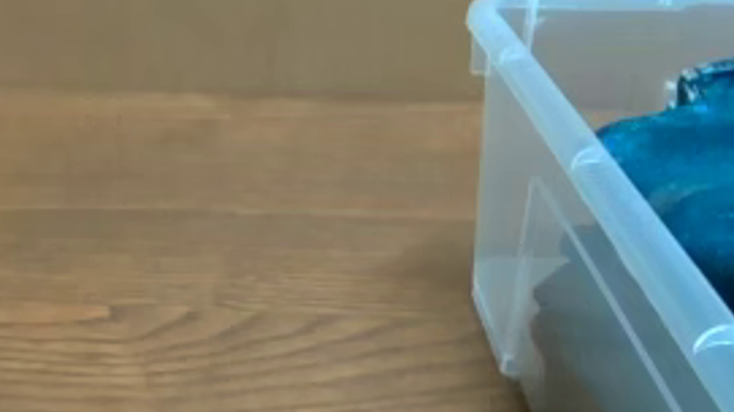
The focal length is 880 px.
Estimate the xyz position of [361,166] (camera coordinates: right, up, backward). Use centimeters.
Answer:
(-0.5, 2.4, -53.5)

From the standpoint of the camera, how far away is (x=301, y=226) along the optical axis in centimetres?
47.0

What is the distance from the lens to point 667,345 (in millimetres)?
214

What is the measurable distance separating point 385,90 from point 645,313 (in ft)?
1.353

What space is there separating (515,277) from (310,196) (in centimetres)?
16.7

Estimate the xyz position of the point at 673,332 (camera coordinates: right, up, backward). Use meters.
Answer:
(0.064, -0.027, -0.199)

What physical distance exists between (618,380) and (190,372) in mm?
177

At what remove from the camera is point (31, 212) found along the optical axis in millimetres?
456

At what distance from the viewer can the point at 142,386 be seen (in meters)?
0.350

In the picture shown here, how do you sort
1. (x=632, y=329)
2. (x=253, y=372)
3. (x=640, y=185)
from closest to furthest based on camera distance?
1. (x=632, y=329)
2. (x=640, y=185)
3. (x=253, y=372)

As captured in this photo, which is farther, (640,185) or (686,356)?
(640,185)

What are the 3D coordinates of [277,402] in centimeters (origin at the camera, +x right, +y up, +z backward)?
(-3.7, -7.9, -35.1)

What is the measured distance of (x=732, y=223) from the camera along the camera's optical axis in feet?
0.940

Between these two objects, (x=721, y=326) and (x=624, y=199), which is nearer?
(x=721, y=326)

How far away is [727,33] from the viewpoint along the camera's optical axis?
0.400 metres

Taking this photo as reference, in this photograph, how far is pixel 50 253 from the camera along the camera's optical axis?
0.425 meters

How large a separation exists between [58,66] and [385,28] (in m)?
0.227

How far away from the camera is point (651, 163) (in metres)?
0.333

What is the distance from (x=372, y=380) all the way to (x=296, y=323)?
4.8 centimetres

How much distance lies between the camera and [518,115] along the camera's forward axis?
320 millimetres

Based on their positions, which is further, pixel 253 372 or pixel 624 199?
pixel 253 372

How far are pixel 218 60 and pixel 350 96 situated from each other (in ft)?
0.314

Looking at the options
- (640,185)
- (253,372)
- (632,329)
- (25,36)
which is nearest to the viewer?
(632,329)
